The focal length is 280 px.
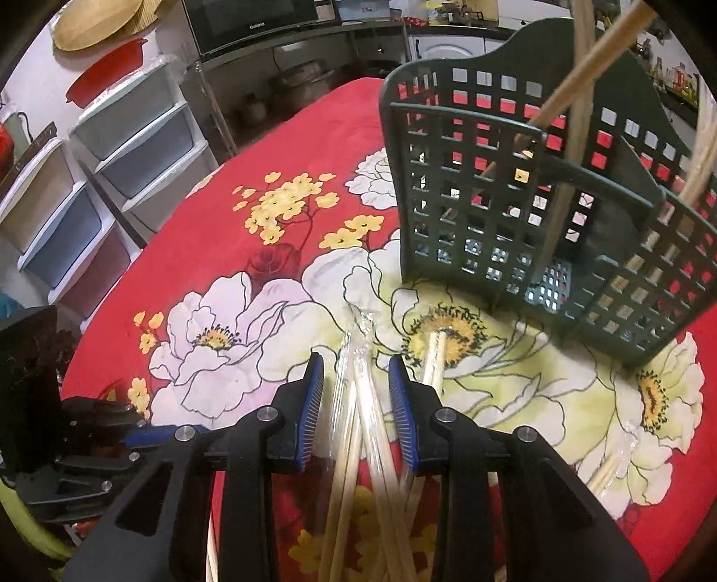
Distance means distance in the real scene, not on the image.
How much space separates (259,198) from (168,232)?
0.136 metres

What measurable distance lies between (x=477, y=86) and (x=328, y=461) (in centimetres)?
21.4

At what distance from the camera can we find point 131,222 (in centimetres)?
60.6

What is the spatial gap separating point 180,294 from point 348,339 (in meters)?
0.157

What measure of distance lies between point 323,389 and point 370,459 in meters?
0.044

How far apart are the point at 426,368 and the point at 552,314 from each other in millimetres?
76

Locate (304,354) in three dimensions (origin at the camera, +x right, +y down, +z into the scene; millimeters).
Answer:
(-29, 33, 148)

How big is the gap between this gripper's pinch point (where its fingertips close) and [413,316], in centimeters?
4.4

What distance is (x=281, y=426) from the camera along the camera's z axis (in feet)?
0.234

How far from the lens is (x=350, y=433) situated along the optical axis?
11.9 centimetres

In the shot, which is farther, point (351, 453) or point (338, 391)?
point (338, 391)

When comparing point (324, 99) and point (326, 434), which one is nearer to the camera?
point (326, 434)

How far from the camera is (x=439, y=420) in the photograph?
0.243 feet

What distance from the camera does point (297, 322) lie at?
0.161 meters

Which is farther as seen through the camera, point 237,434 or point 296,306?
point 296,306

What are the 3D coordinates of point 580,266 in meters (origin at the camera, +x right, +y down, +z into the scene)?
(0.146, -0.018, 0.134)

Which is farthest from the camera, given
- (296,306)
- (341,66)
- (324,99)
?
(341,66)

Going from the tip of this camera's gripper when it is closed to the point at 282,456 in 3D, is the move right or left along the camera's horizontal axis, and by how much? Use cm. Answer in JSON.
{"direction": "left", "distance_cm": 2.0}

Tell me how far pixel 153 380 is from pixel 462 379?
207 mm

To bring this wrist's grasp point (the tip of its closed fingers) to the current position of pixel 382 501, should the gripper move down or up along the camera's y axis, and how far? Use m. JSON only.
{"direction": "down", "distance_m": 0.056}

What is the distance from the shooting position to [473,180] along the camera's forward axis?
0.097m

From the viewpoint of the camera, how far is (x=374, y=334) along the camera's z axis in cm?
14.8

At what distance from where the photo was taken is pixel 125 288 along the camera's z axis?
23.3cm

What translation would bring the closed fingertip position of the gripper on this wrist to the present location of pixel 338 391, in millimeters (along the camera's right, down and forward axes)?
(-10, 12, 4)

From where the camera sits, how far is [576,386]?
0.343ft

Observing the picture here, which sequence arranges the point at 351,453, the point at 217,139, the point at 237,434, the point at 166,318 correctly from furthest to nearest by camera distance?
the point at 217,139
the point at 166,318
the point at 351,453
the point at 237,434

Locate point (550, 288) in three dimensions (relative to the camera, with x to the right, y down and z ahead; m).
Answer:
(0.121, -0.004, 0.141)
